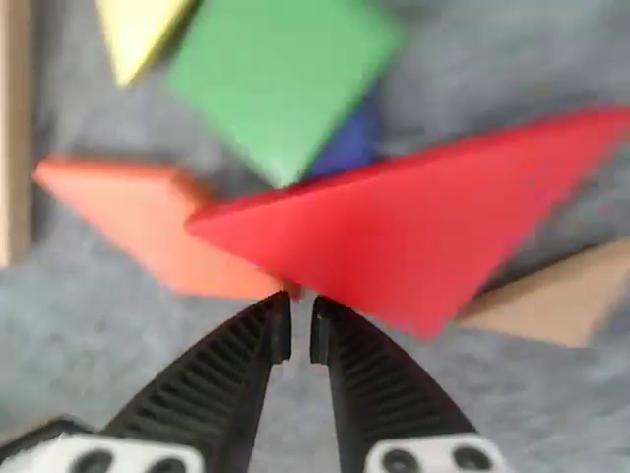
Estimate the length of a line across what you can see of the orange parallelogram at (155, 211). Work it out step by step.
Actual size: about 5.9 cm
Opposite edges: (87, 158), (264, 297)
Apparent size = sqrt((264 - 87)^2 + (297 - 158)^2) = 225 px
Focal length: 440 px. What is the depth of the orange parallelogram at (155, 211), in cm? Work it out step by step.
Distance = focal length * actual size / apparent size = 440 * 5.9 / 225 = 11.5 cm
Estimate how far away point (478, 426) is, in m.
0.15
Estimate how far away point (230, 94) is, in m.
0.10
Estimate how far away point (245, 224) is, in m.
0.11
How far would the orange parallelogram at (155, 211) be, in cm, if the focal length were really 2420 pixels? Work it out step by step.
Distance = focal length * actual size / apparent size = 2420 * 5.9 / 225 = 63.5 cm
